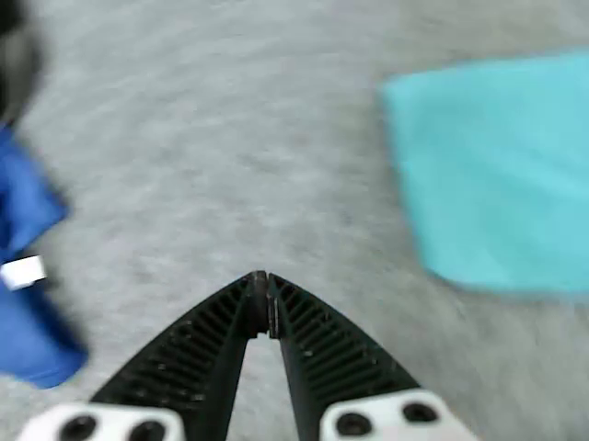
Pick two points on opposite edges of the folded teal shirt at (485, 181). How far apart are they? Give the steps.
Actual size ~ 15.3 cm
Opposite edges: (485, 62), (485, 290)
Size in pixels = 290 - 62 = 228 px
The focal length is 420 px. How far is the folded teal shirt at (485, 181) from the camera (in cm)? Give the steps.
Depth = focal length * actual size / size in pixels = 420 * 15.3 / 228 = 28.2 cm
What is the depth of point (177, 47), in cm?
26.9
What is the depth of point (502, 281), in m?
0.279
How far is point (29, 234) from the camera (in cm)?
25.0
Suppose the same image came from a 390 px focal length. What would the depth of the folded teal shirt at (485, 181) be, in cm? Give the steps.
Depth = focal length * actual size / size in pixels = 390 * 15.3 / 228 = 26.2 cm
